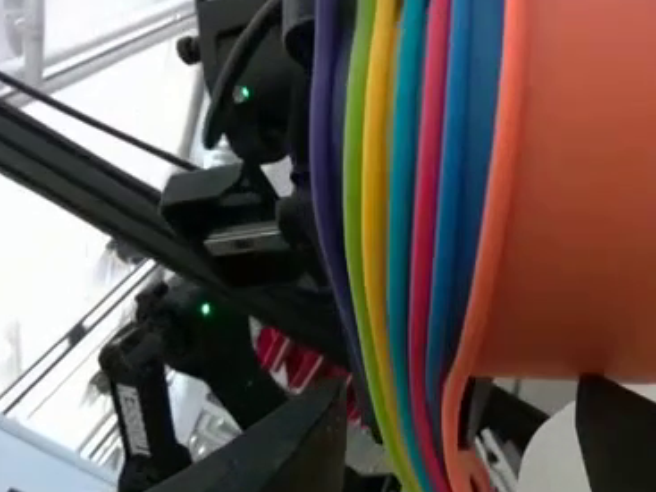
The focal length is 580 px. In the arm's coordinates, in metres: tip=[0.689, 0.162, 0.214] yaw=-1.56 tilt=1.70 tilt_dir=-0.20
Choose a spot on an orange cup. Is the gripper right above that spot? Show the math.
Orange cup: pixel (655, 165)
Going straight down, the gripper lands at: (469, 392)
Offset right in the image ≈ 0.046 m
Offset up in the image ≈ -0.023 m, ignoring height (the point only appears above the landing spot because of the viewpoint)
Image right, in the arm's axes = (cos(yaw), sin(yaw)) = (cos(-1.56), sin(-1.56)) = (0.011, -1.000)
Image up, in the arm's axes = (-sin(yaw), cos(yaw)) = (1.000, 0.011)
Move = offset right × image right + offset up × image up = 0.046 × (0.011, -1.000) + (-0.023) × (1.000, 0.011) = (-0.022, -0.046) m
Target = tip + move = (0.689, 0.162) + (-0.022, -0.046) = (0.667, 0.116) m
Length of the move = √((-0.022)² + (-0.046)²) = 0.051 m
Lined up (within 0.02 m)? 0.051 ≥ 0.02, so no
